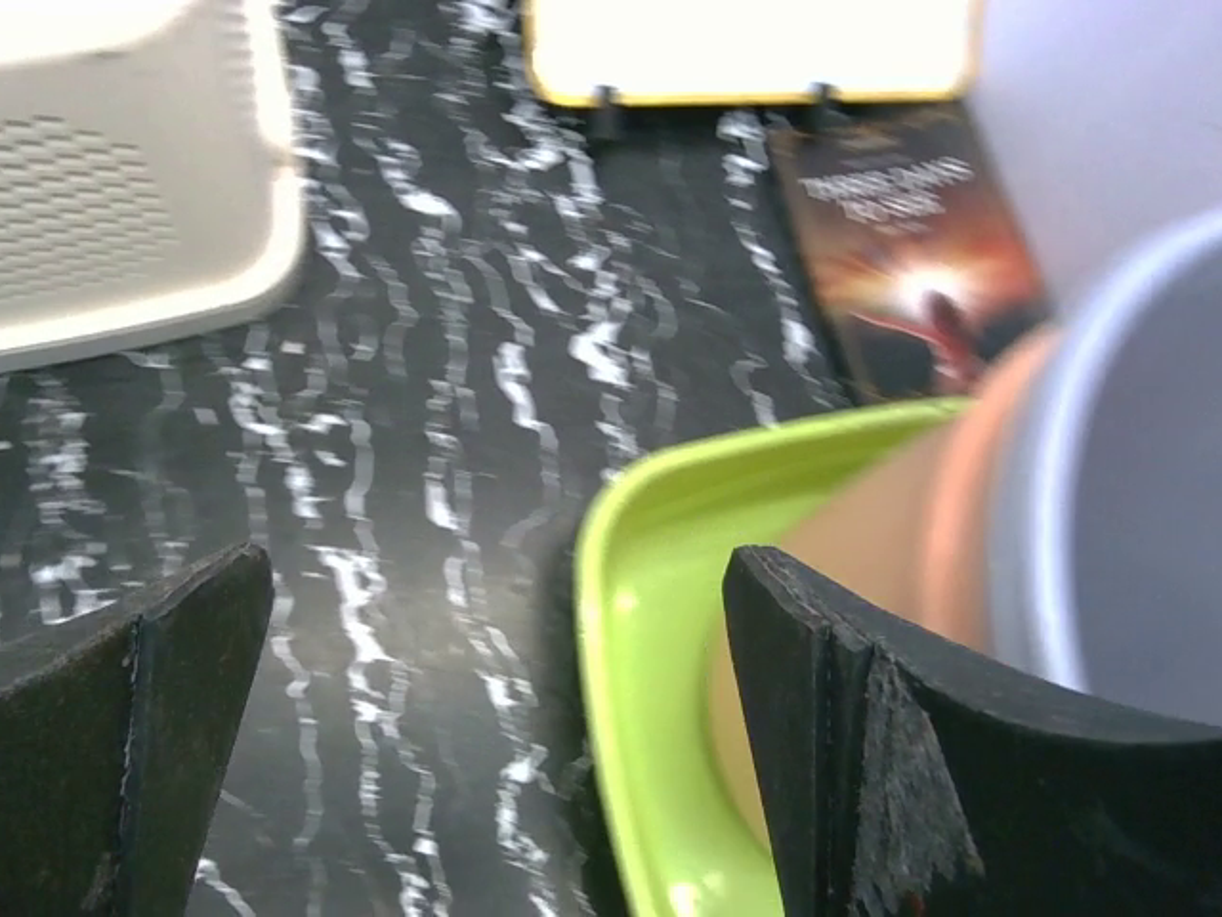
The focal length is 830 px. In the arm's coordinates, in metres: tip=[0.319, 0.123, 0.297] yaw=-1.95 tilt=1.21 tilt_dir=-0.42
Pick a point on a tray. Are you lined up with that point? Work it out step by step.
Tray: at (711, 495)
Going straight down, the gripper lands at: (452, 682)
Gap right in the image ≈ 0.127 m
Gap up in the image ≈ 0.088 m
Image right, in the arm's axes = (cos(yaw), sin(yaw)) = (cos(-1.95), sin(-1.95)) = (-0.370, -0.929)
Image up, in the arm's axes = (-sin(yaw), cos(yaw)) = (0.929, -0.370)
Move = gap right * image right + gap up * image up = 0.127 * (-0.370, -0.929) + 0.088 * (0.929, -0.370) = (0.035, -0.151) m
Target = tip + move = (0.319, 0.123) + (0.035, -0.151) = (0.354, -0.028) m
Distance to move = sqrt(0.035^2 + (-0.151)^2) = 0.155 m
Lined up (within 0.02 m)? 0.155 >= 0.02, so no
